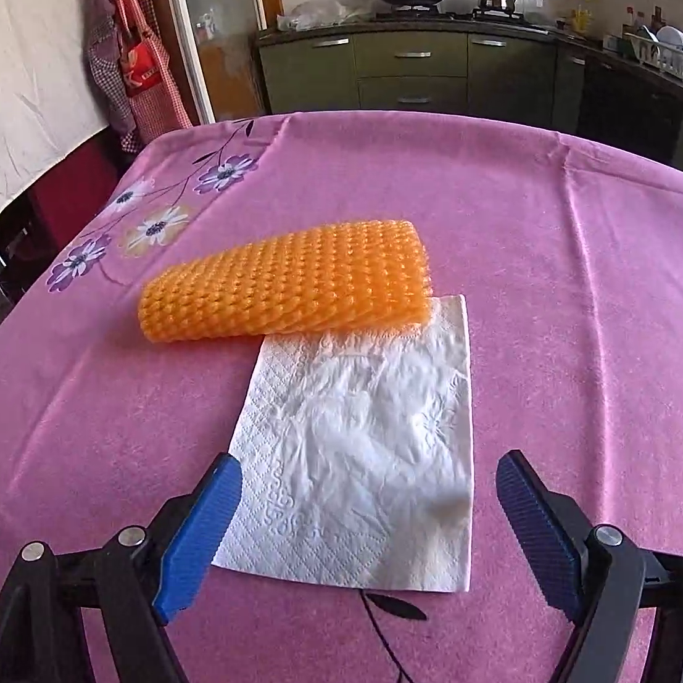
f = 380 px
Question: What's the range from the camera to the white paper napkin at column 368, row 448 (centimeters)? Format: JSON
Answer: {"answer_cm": 13.6}

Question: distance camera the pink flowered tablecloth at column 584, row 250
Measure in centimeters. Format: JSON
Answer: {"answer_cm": 19.8}

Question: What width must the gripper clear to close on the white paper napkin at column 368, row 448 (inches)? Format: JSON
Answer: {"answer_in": 3.6}

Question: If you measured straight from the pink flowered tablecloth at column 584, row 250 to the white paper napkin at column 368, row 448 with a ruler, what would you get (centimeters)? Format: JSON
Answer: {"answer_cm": 17.7}

